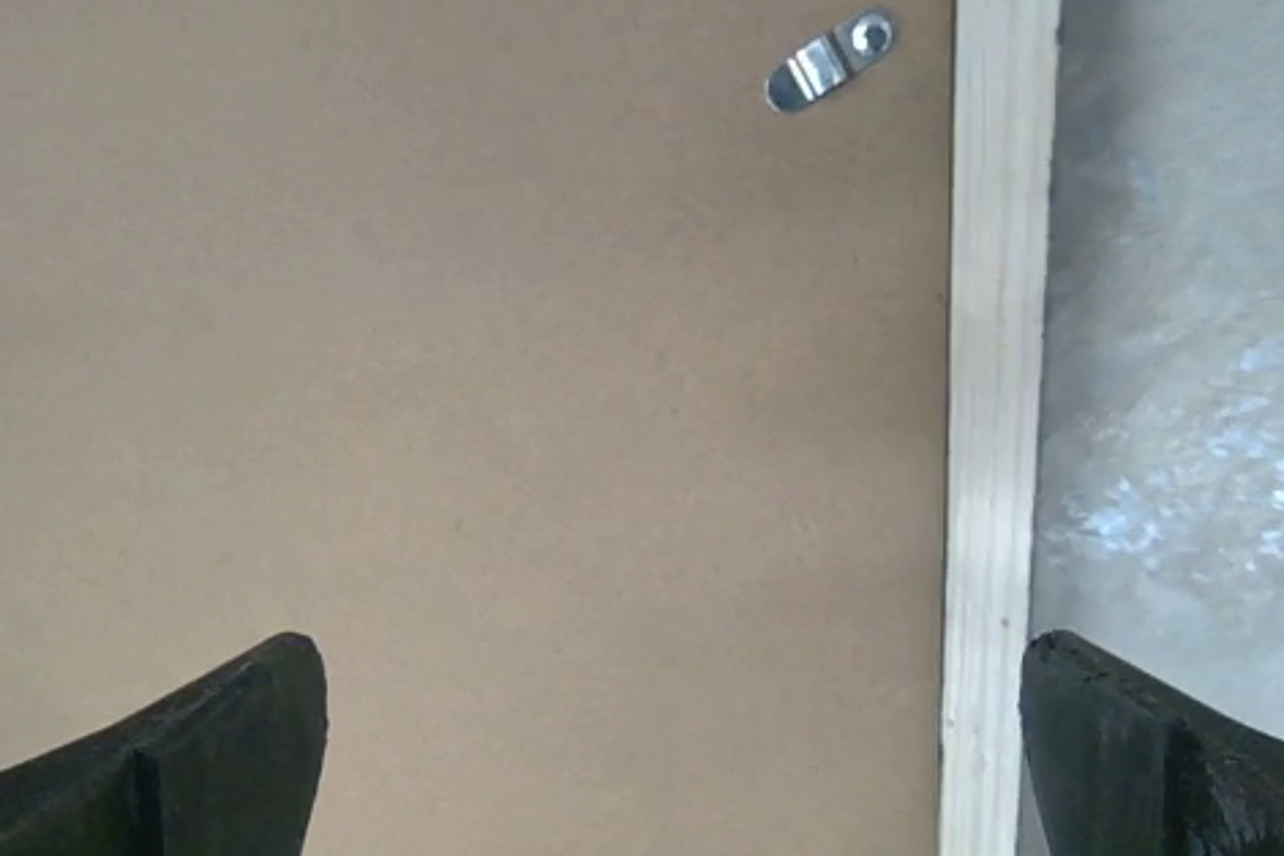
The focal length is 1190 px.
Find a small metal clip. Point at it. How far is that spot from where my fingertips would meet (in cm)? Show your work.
Where the fingertips would meet: at (671, 657), depth: about 15.0 cm
Small metal clip: at (835, 58), depth: about 19.7 cm
Forward = object depth - fingertip depth = 19.7 - 15.0 = 4.7 cm
Right of the fingertips: about 2.7 cm
Down from the fingertips: about -9.5 cm
Total distance = sqrt(forward^2 + right^2 + down^2) = sqrt(4.7^2 + 2.7^2 + (-9.5)^2) = 10.9 cm
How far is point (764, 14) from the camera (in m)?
0.199
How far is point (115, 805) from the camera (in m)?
0.094
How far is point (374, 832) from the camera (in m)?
0.299
